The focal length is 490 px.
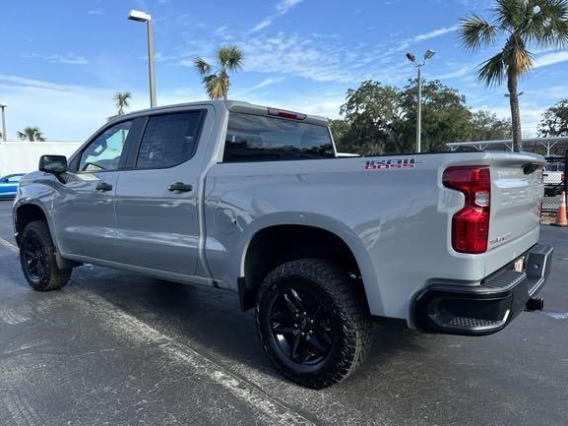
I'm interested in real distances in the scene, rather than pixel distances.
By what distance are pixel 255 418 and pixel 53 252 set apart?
142 inches

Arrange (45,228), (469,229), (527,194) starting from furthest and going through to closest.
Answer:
(45,228) > (527,194) > (469,229)

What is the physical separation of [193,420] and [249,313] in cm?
211

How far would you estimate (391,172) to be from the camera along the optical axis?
2731 millimetres

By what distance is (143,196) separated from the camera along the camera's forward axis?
4.14 meters

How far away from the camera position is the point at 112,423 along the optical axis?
2.84m

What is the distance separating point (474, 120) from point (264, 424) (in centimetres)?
5269

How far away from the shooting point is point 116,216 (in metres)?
4.48

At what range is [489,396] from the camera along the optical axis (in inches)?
121

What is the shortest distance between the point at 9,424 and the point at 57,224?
2.77 m

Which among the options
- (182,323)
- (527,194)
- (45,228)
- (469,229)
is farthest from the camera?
(45,228)

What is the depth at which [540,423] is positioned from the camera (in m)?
2.75

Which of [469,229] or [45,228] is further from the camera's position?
[45,228]

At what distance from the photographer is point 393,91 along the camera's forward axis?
1667 inches

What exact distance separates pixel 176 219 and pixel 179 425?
1.60m

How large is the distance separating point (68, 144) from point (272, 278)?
29436 millimetres

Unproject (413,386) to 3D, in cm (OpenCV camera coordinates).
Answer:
(87, 116, 326)

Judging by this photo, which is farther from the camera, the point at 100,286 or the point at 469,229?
the point at 100,286

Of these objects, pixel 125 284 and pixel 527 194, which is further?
pixel 125 284

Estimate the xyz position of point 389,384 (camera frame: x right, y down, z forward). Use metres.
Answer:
(0.71, 1.16, 3.29)

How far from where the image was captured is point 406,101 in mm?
41886

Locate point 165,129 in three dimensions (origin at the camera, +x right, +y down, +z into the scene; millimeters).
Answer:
(-1011, -716, 4215)

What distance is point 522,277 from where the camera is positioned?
2844mm
